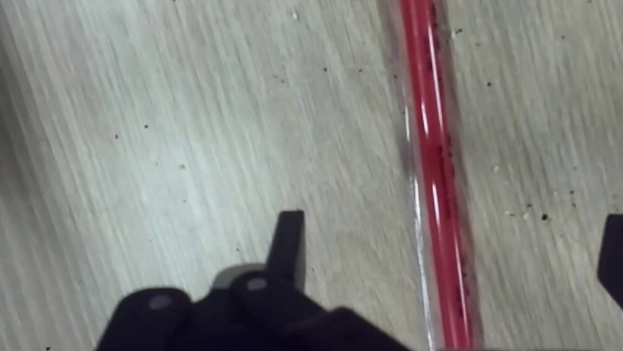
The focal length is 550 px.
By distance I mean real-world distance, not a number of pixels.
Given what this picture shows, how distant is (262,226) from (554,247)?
0.375 feet

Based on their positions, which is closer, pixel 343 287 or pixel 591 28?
pixel 591 28

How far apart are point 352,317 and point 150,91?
15.6cm

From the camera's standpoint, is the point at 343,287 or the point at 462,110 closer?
the point at 462,110

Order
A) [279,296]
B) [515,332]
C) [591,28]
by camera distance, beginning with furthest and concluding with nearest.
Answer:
[515,332], [591,28], [279,296]

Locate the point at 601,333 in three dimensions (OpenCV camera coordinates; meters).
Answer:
(0.113, 0.062, 0.206)

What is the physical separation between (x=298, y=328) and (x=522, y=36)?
0.145 m

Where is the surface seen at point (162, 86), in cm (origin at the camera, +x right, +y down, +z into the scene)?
(-5.8, -3.5, 22.1)

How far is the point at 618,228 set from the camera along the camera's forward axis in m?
0.145

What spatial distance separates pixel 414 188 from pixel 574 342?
8.8cm

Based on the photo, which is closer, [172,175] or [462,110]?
[462,110]

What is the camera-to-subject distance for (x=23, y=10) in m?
0.227

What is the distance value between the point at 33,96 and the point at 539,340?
227mm

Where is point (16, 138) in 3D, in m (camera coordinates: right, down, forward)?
(-0.123, -0.015, 0.241)

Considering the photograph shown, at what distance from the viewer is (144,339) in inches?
3.91

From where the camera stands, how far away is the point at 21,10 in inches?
8.96

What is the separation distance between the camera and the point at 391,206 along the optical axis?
0.211 metres

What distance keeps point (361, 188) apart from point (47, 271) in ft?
0.487

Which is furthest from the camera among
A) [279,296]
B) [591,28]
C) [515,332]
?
[515,332]

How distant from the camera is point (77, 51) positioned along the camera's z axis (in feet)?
0.741

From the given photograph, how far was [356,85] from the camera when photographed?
205 mm

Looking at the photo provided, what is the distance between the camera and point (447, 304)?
0.211 meters

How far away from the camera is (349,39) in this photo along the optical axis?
0.662 ft
